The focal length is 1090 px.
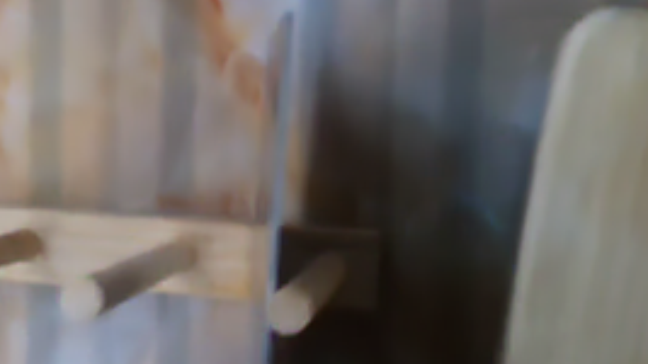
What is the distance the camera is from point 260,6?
1.018 ft

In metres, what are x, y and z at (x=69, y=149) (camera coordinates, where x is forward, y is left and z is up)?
(0.316, 0.074, 0.010)

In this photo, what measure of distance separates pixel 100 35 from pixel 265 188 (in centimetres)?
6.5

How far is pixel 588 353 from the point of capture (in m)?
0.286

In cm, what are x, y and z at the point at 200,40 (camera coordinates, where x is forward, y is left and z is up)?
(31.2, 3.5, 4.0)

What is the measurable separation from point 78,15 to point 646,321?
0.176m

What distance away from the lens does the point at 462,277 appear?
1.006 feet

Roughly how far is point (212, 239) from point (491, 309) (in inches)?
3.16

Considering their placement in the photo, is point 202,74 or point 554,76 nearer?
point 554,76

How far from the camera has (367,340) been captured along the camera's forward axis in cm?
30.9

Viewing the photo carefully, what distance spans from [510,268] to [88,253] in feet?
0.386

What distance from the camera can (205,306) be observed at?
1.027ft

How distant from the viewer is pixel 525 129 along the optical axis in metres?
0.304

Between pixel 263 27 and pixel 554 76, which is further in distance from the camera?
pixel 263 27

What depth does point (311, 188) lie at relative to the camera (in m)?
0.310

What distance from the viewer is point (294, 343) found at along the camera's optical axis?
0.311 meters

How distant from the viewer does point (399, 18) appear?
307 millimetres

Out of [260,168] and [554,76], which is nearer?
[554,76]

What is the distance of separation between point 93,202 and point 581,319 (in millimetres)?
139

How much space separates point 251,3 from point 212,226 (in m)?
0.063

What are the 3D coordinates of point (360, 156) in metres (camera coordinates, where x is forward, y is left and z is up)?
(0.309, -0.010, 0.007)
